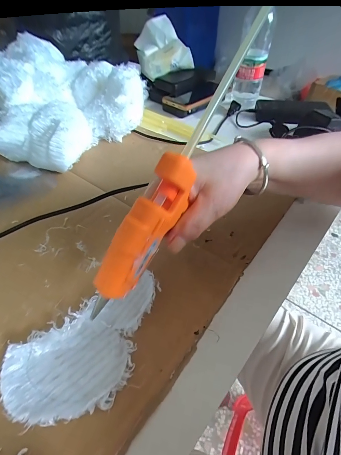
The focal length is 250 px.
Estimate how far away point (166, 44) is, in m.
0.565
